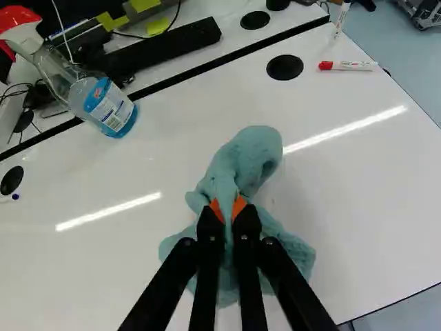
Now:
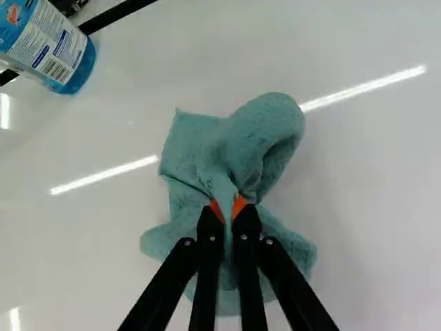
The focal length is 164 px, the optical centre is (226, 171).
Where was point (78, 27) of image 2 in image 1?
[127, 96]
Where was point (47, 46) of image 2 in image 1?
[112, 109]
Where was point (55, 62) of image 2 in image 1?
[114, 118]
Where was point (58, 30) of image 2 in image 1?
[119, 100]
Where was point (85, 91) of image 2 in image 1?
[128, 135]
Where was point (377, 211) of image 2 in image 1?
[317, 204]
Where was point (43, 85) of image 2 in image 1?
[102, 131]
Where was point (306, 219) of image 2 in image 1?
[272, 211]
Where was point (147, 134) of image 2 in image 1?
[169, 161]
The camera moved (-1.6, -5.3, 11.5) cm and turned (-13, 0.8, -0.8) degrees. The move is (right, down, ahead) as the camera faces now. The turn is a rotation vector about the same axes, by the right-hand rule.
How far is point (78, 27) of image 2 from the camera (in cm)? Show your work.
In image 1: (127, 96)
Lens distortion: too large to triangulate
Depth ≈ 29.9 cm
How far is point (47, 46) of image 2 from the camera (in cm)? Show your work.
In image 1: (112, 109)
Lens distortion: too large to triangulate
Depth ≈ 21.6 cm
